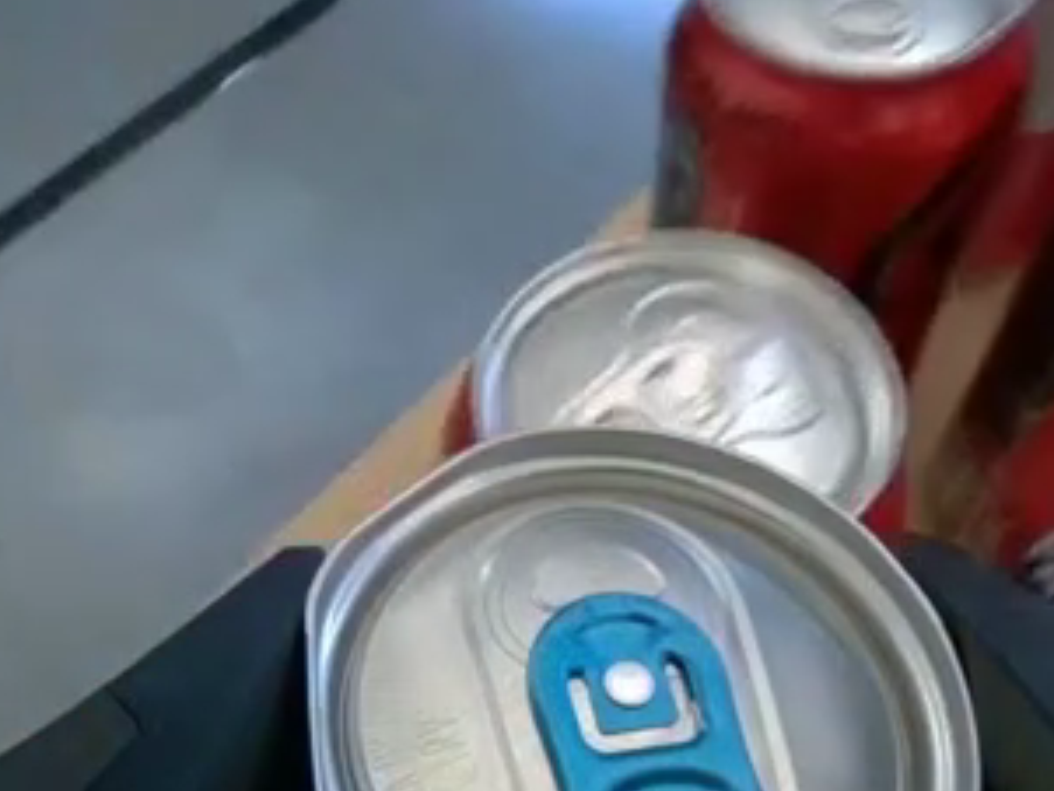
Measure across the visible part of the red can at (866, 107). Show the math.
Physical span ≈ 5.4 cm
Edges: (677, 28), (971, 152)
Apparent span = √((971 − 677)² + (152 − 28)²) = 319 px
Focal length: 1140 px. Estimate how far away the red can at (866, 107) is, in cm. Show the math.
Depth = focal length × physical span ÷ apparent span = 1140 × 5.4 ÷ 319 = 19.3 cm
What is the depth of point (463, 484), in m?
0.095
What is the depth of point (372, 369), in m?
1.606
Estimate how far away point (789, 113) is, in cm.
19.1
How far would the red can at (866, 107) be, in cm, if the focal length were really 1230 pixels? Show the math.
Depth = focal length × physical span ÷ apparent span = 1230 × 5.4 ÷ 319 = 20.8 cm
